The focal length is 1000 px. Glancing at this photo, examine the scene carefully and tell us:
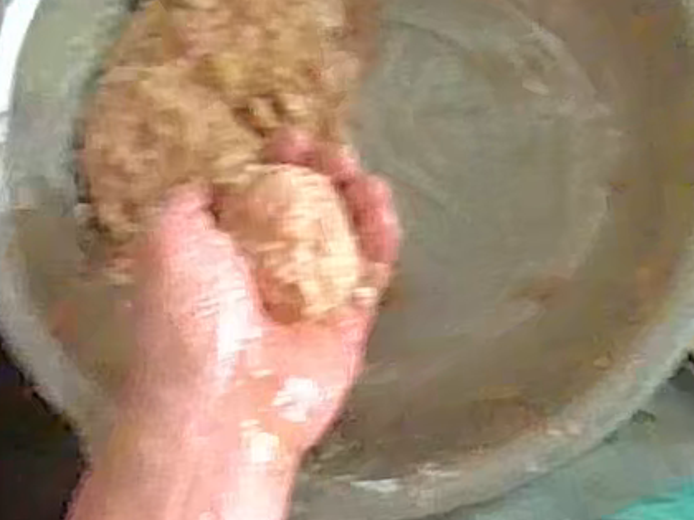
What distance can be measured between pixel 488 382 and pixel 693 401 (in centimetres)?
11.4

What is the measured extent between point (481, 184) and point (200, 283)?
0.758ft

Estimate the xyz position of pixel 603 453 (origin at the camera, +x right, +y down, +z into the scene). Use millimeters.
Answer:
(135, 101, 525)

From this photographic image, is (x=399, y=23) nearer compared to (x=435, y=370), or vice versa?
(x=435, y=370)

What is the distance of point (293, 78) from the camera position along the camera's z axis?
0.53 metres

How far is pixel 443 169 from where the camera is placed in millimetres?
549

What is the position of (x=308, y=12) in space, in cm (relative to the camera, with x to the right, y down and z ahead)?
(-2.1, -13.4, 53.8)

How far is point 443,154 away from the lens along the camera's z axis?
55.1 cm

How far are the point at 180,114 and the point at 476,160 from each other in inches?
6.31

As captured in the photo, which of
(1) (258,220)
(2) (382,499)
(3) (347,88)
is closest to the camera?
(1) (258,220)

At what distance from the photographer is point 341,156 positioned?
16.24 inches

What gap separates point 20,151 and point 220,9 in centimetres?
12.2

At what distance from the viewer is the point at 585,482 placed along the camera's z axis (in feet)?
1.72

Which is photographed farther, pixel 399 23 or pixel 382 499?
pixel 399 23

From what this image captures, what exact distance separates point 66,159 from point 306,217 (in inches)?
7.21

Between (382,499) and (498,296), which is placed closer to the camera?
(382,499)

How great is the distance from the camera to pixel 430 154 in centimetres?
55.2

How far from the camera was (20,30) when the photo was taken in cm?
48.8

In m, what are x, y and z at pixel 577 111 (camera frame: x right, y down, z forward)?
(0.127, -0.082, 0.539)

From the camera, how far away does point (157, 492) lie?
33.7 centimetres

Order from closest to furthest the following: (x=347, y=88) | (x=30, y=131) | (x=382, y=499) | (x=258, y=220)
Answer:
(x=258, y=220) < (x=382, y=499) < (x=30, y=131) < (x=347, y=88)

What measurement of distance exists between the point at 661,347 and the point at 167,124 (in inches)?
10.43

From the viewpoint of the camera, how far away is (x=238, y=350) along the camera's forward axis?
360 mm
